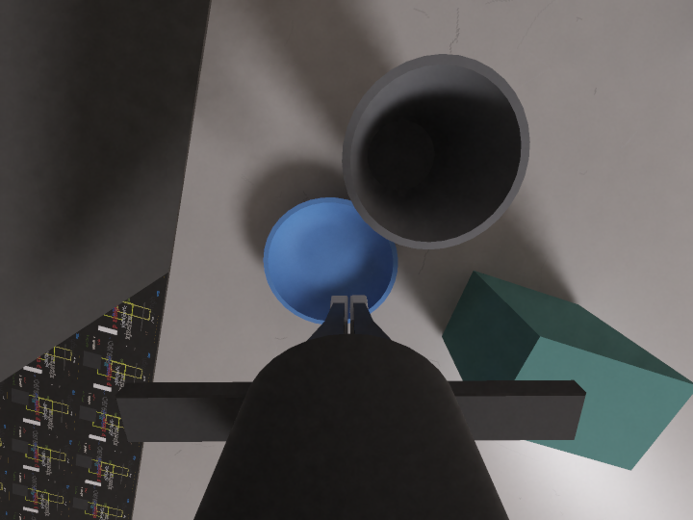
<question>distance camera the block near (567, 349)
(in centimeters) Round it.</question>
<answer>~15 centimeters.</answer>
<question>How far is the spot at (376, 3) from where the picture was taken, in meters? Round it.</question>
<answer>~0.18 meters.</answer>
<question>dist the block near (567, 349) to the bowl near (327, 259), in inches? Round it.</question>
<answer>~5 inches.</answer>
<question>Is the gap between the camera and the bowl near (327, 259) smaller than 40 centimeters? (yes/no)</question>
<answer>Yes.</answer>
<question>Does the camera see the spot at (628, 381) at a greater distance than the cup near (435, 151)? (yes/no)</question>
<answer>No.</answer>
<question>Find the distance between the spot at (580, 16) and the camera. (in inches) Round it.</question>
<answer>~7 inches.</answer>
